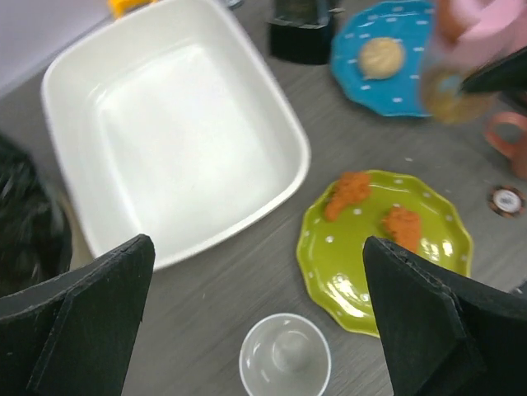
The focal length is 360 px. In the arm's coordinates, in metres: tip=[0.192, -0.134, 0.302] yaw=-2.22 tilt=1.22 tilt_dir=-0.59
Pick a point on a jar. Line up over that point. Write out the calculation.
Jar: at (470, 40)
Spot straight below the gripper: (301, 296)
Error right in the picture ≈ 0.118 m
Error up in the picture ≈ 0.124 m
Picture right, in the arm's axes = (cos(yaw), sin(yaw)) = (cos(-2.22), sin(-2.22)) = (-0.605, -0.797)
Picture up, in the arm's axes = (-sin(yaw), cos(yaw)) = (0.797, -0.605)
Move = error right × picture right + error up × picture up = 0.118 × (-0.605, -0.797) + 0.124 × (0.797, -0.605) = (0.027, -0.169) m
Target = tip + move = (0.192, -0.134) + (0.027, -0.169) = (0.219, -0.303) m
Distance to move = √(0.027² + (-0.169)²) = 0.171 m
Lined up already (within 0.02 m)? 0.171 ≥ 0.02, so no
